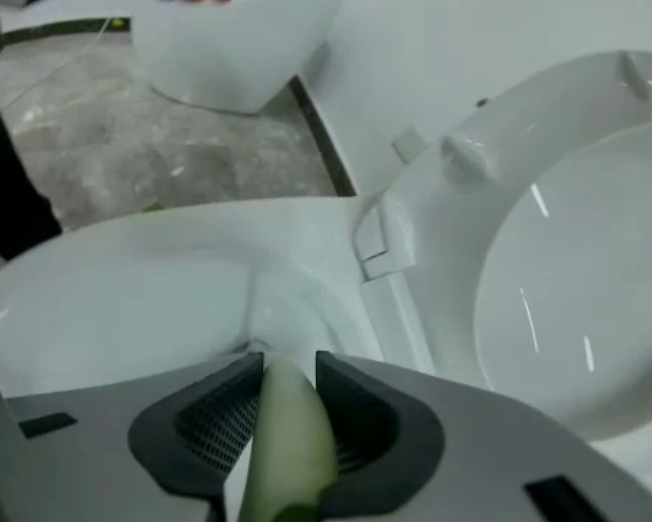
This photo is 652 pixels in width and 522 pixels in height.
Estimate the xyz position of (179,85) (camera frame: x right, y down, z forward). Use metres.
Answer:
(-0.489, -0.608, 0.514)

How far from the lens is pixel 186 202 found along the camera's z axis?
0.520 meters

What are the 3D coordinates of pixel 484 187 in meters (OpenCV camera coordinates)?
(0.128, -0.055, 0.154)

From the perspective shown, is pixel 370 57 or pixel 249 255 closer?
pixel 249 255

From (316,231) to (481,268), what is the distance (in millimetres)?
151

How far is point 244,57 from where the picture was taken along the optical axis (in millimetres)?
486

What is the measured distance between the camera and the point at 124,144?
44.9cm

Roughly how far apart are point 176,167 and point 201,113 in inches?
11.35

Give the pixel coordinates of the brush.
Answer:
(282,452)

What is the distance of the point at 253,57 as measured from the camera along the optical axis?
49.5 cm

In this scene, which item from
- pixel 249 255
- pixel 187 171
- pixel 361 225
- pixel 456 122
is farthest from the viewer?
pixel 187 171

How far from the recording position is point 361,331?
22.0 cm

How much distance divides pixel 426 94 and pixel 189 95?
0.780 meters

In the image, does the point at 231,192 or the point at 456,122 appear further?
the point at 231,192

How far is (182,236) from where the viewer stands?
6.08 inches

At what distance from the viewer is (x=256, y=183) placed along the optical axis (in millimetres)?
663

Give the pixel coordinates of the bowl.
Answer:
(110, 291)

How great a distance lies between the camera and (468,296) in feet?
0.534

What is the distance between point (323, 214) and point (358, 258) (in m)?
0.061
